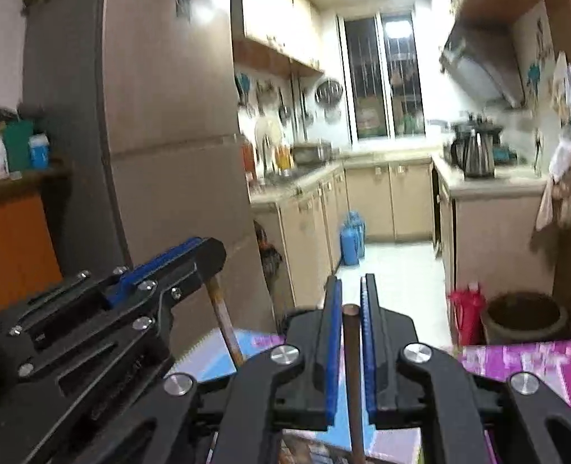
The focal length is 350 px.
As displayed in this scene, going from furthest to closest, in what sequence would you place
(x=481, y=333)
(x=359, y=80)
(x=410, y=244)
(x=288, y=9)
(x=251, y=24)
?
(x=359, y=80)
(x=410, y=244)
(x=288, y=9)
(x=251, y=24)
(x=481, y=333)

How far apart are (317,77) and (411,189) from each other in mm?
1459

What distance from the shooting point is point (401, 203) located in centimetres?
284.9

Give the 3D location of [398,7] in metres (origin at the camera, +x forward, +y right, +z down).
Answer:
(2.724, 1.022, -2.212)

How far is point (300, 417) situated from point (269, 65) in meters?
2.746

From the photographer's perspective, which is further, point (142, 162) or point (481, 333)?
point (481, 333)

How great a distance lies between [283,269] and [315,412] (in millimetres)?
1687

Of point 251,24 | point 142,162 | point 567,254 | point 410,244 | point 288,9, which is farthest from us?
point 410,244

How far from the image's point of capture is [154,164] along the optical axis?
2.742 feet

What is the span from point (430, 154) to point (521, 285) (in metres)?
1.603

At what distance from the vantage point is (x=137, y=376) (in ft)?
0.284

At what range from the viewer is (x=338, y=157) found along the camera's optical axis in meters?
3.119

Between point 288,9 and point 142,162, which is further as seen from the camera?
point 288,9

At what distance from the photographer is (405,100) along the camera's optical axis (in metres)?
3.107

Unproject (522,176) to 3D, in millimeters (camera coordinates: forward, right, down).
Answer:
(1336, 1113, -251)

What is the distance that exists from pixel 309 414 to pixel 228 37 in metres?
1.263

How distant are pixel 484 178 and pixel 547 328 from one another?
0.756m

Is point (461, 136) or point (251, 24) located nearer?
point (461, 136)

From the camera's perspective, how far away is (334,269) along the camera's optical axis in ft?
8.337

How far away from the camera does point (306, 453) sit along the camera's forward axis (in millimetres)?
245

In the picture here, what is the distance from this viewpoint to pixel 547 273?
1.289m

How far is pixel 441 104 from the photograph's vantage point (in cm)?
290.5

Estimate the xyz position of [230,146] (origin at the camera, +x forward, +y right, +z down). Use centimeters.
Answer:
(114.0, -19.3, -28.5)
